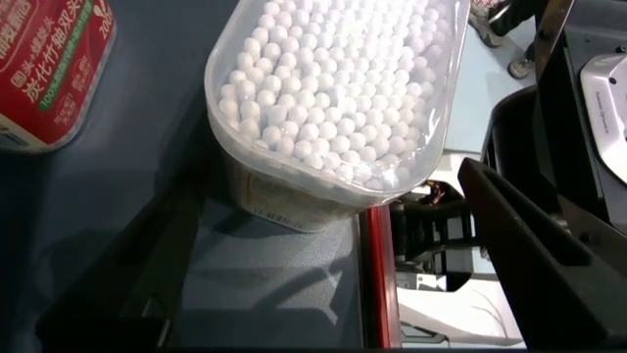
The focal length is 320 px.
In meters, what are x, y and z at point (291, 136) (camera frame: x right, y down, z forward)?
(-0.006, -0.013, 0.097)

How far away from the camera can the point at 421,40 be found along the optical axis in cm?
11.0

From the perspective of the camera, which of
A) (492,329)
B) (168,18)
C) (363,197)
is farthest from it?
(492,329)

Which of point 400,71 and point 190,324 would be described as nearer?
point 400,71

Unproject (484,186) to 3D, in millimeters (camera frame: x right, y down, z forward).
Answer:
(56, 2, 105)

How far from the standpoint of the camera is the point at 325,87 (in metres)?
0.102

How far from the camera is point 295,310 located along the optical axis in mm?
147

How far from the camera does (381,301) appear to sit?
0.156 m

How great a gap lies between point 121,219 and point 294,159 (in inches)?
3.63

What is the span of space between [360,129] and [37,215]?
0.138 meters

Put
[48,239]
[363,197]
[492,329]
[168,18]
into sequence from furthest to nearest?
[492,329], [168,18], [48,239], [363,197]

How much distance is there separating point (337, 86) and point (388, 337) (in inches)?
4.62

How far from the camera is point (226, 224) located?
5.98 inches

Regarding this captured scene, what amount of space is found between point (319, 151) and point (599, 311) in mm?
75

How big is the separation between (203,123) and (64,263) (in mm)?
86

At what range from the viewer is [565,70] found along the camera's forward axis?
32.1 cm

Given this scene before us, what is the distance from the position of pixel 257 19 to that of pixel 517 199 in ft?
0.327

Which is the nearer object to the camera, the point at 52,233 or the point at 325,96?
the point at 325,96

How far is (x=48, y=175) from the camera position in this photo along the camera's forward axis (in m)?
0.140

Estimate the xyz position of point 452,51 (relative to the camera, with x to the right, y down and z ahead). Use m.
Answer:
(0.048, -0.044, 0.109)

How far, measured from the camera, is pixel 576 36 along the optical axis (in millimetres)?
331

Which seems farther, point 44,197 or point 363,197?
point 44,197

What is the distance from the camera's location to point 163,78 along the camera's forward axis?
0.543 feet
